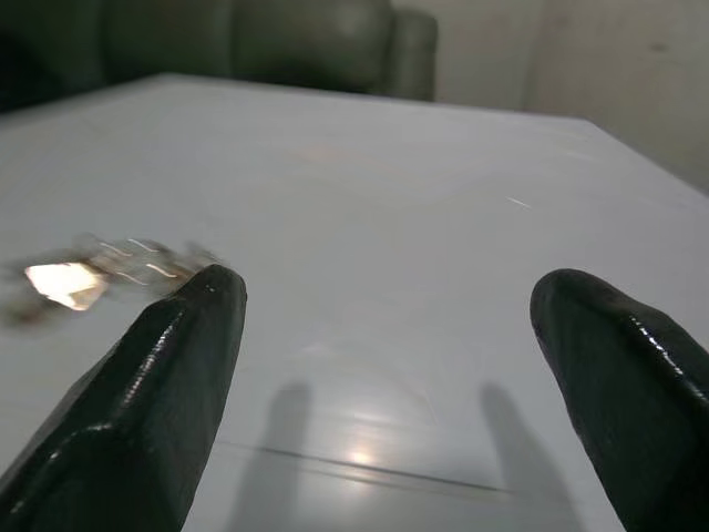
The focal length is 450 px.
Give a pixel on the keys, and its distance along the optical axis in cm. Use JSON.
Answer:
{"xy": [101, 272], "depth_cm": 25.6}

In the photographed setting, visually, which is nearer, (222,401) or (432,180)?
(222,401)

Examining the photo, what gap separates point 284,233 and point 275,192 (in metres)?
0.085

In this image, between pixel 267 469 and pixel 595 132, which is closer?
pixel 267 469

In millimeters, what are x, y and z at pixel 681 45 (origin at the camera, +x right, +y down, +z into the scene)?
(598, -385, 803)

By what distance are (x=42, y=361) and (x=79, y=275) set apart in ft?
0.225

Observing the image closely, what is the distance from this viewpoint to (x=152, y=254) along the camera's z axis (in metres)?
0.277

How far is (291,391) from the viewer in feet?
0.620

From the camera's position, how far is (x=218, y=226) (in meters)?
0.321

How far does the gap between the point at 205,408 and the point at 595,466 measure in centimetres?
7.0

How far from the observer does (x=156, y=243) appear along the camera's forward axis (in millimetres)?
289

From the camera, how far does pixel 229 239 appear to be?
30.2 cm

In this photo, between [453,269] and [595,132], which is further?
[595,132]

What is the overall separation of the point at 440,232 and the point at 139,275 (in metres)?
0.207

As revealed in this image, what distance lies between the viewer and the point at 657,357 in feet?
0.213

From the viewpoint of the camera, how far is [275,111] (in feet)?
2.478

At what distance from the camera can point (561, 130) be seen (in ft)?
2.583

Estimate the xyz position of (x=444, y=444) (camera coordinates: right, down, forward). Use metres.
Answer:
(0.036, 0.070, 0.168)
